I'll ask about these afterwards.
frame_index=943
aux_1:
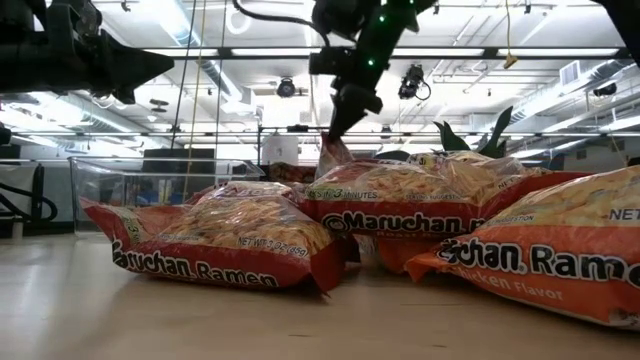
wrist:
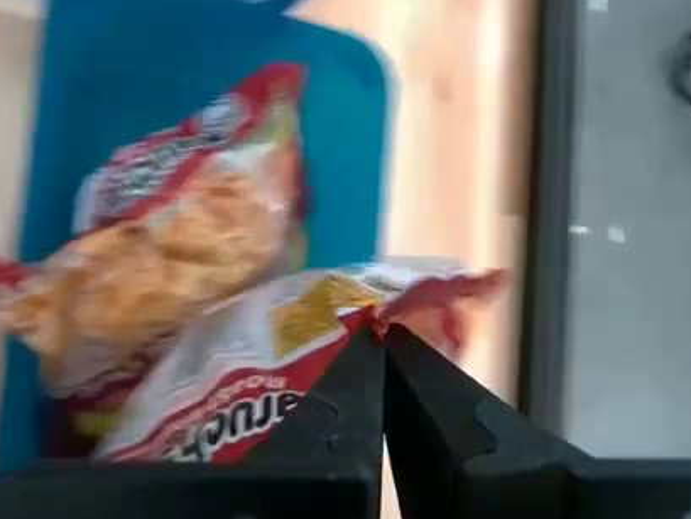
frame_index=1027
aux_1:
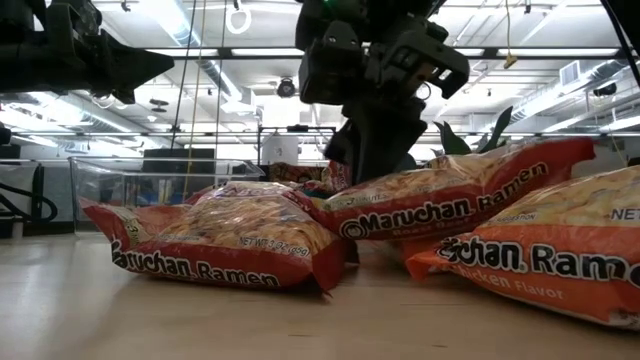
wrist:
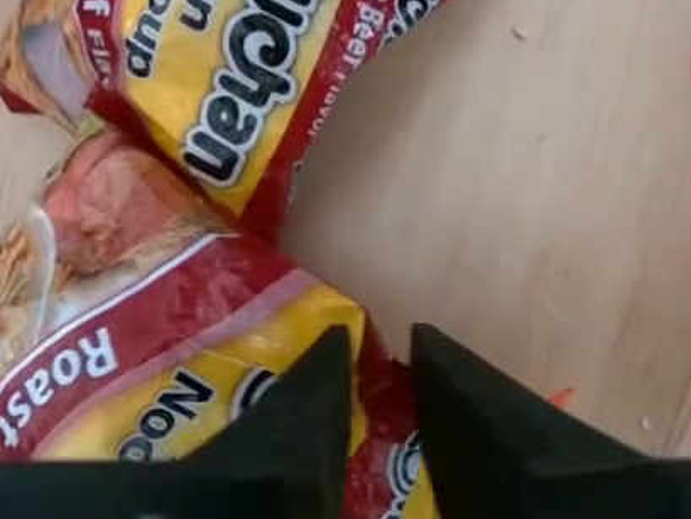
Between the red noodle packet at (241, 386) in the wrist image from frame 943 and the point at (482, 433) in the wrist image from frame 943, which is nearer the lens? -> the point at (482, 433) in the wrist image from frame 943
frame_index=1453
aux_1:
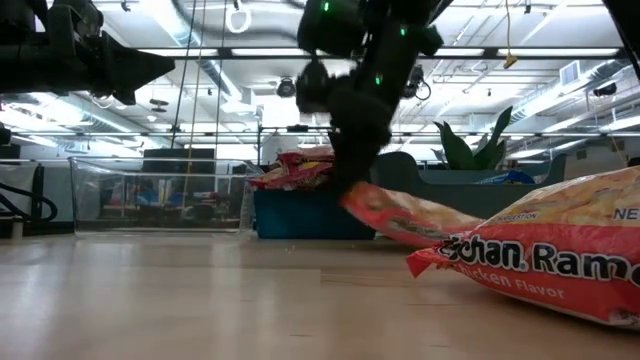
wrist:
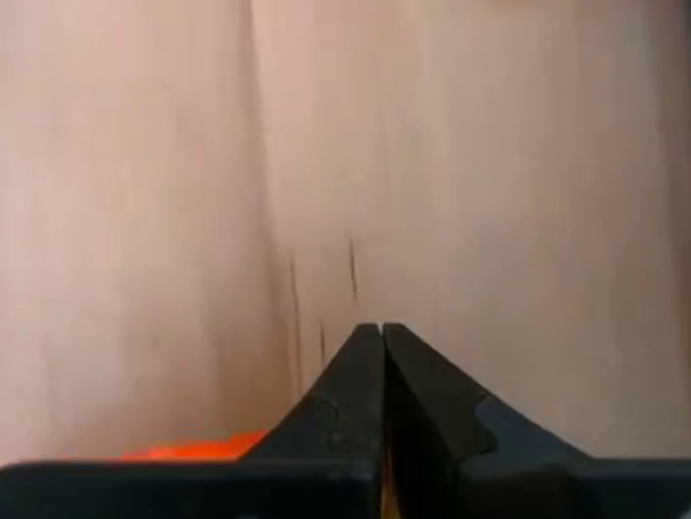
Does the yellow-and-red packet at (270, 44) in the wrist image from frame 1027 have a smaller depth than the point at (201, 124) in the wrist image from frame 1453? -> yes
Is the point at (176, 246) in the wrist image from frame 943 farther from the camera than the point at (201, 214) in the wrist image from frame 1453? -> yes
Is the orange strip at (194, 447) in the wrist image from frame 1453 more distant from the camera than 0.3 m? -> no
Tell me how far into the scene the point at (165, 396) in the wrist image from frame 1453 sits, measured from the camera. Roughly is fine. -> 0.14 m
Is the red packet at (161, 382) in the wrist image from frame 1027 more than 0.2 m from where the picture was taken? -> no
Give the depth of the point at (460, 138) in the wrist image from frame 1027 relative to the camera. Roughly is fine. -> 0.14 m
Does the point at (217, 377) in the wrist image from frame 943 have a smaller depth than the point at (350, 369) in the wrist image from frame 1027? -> no
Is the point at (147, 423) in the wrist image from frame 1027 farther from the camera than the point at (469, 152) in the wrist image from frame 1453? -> no
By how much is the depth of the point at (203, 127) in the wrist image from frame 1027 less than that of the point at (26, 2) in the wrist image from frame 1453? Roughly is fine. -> 0.03 m
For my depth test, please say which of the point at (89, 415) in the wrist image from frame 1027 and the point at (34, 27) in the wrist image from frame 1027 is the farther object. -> the point at (34, 27) in the wrist image from frame 1027
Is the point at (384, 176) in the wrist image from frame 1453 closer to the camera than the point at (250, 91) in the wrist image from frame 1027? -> no
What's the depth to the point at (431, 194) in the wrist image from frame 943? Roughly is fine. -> 0.31 m
